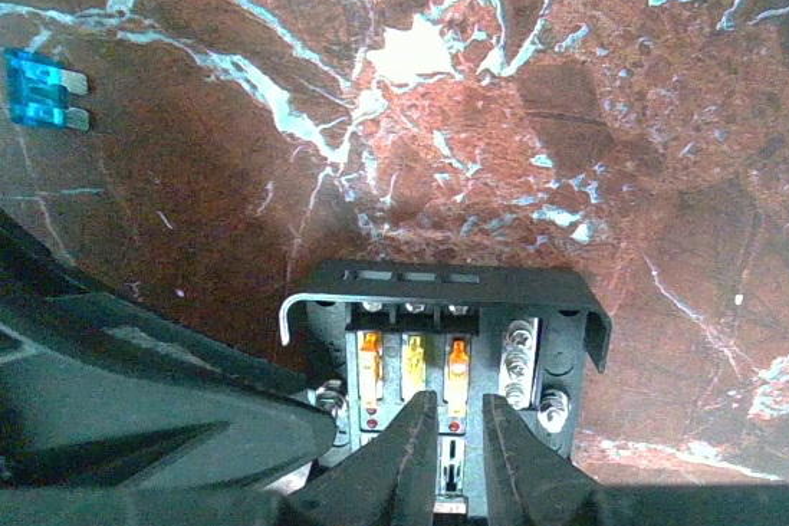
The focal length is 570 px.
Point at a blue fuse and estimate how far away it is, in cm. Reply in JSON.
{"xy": [39, 85], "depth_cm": 14.9}
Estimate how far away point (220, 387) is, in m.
0.135
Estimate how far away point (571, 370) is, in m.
0.172
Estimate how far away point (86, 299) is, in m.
0.135
